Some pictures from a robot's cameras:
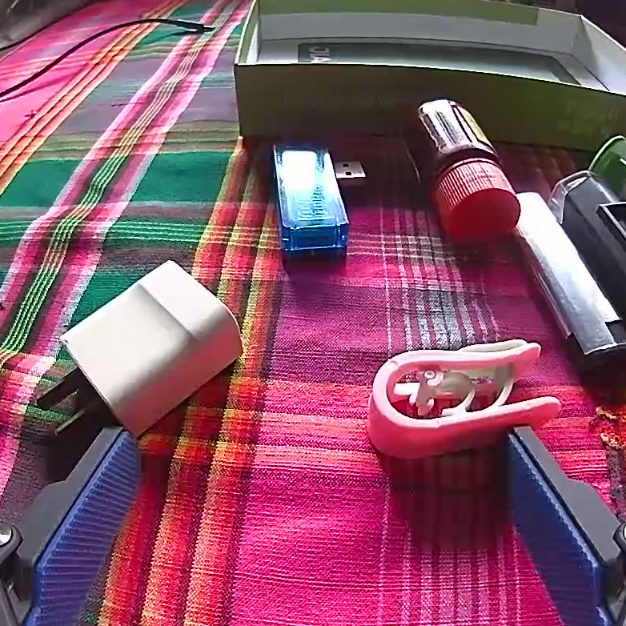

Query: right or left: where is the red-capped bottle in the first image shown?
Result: right
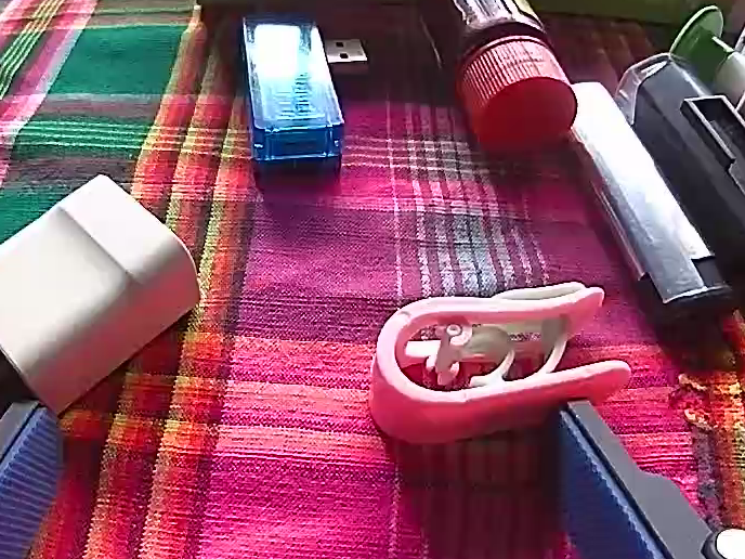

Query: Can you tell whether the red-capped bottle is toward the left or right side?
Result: right
